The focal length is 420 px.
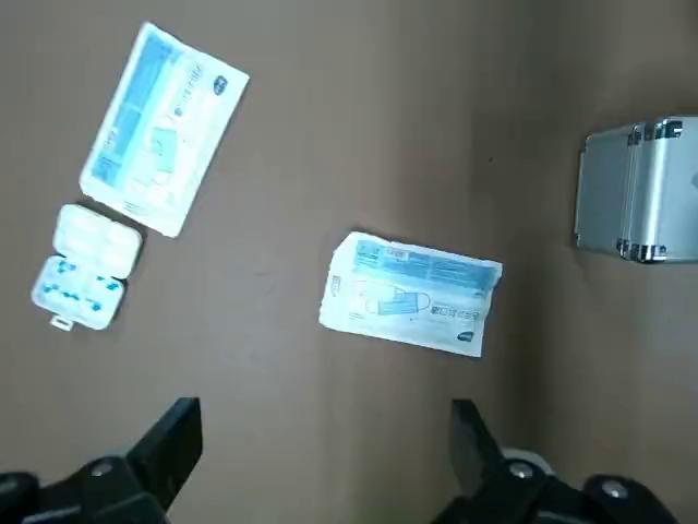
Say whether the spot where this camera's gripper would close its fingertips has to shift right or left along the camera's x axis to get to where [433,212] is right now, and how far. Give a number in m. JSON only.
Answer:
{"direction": "right", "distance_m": 0.126}

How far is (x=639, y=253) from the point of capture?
470 mm

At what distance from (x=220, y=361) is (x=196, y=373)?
0.136 feet

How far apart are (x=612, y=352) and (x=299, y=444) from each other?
0.50m

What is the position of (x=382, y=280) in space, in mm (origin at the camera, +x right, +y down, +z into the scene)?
(44, 17, 601)

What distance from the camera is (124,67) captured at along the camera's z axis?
561mm

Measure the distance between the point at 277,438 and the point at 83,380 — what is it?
30.4 centimetres

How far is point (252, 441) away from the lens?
2.135 ft

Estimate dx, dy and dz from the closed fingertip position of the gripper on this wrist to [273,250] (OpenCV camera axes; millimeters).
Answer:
(-103, -76, 449)

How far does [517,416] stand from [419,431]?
0.508 ft

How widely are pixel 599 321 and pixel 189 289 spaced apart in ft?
2.00

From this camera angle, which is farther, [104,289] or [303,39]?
[104,289]

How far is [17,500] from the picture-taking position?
89 mm

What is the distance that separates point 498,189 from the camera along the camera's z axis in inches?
23.54

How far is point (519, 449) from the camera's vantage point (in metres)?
0.66

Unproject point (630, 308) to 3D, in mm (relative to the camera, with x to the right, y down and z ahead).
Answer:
(422, 61, 632)

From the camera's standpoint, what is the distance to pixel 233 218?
597mm

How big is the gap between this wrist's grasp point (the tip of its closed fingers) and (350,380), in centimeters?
49.7

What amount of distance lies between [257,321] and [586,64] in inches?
22.94

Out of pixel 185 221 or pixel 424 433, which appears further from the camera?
pixel 424 433

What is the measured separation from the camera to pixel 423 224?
1.981 ft

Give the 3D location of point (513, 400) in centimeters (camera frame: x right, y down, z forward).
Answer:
(25.1, 20.4, 65.0)

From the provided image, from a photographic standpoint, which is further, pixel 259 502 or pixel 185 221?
pixel 259 502

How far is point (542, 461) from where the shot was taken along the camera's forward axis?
66.4 centimetres

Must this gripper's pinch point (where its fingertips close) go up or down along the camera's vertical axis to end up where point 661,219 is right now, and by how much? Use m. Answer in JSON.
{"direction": "up", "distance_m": 0.103}
